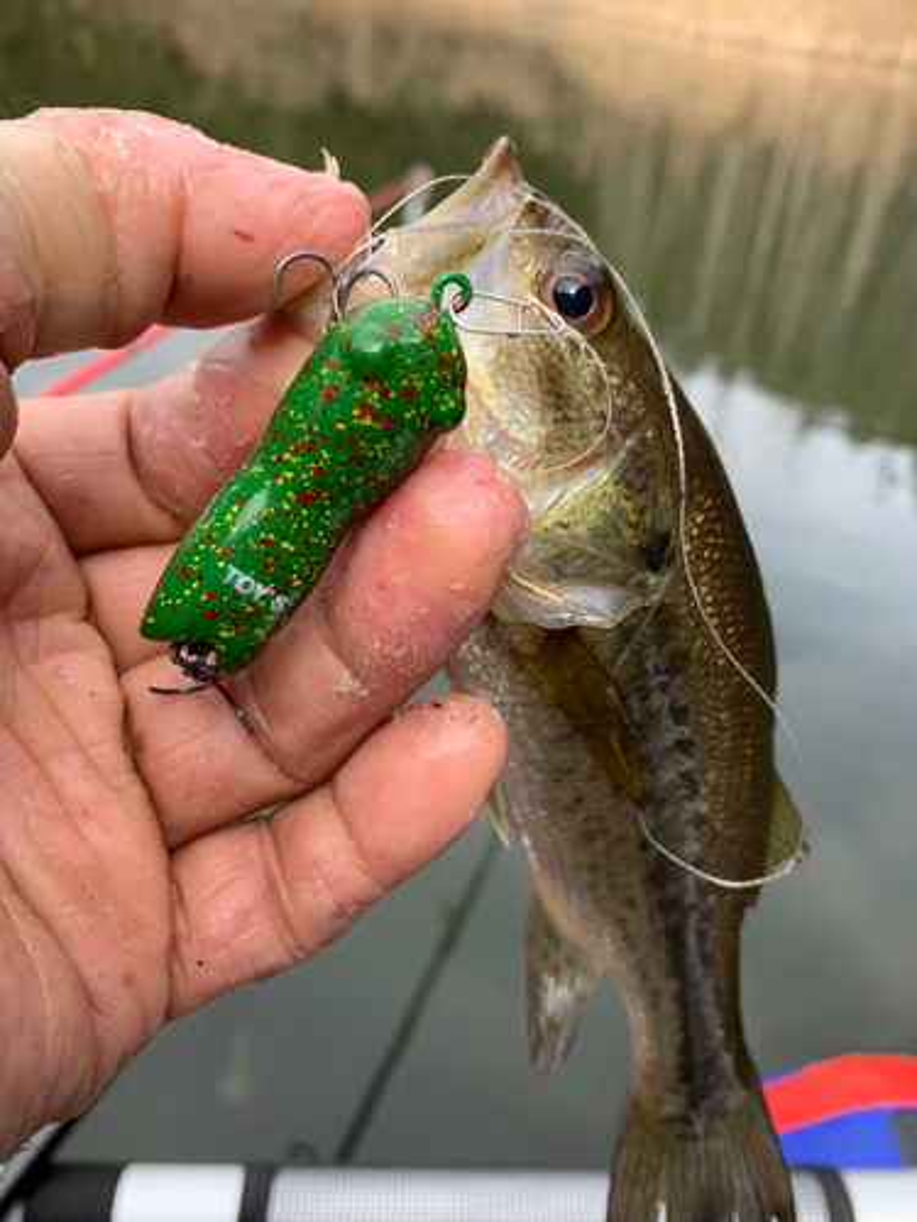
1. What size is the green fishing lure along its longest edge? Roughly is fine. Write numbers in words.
Six centimetres
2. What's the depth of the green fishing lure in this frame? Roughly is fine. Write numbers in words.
Twelve centimetres
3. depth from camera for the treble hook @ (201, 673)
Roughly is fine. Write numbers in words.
Fourteen centimetres
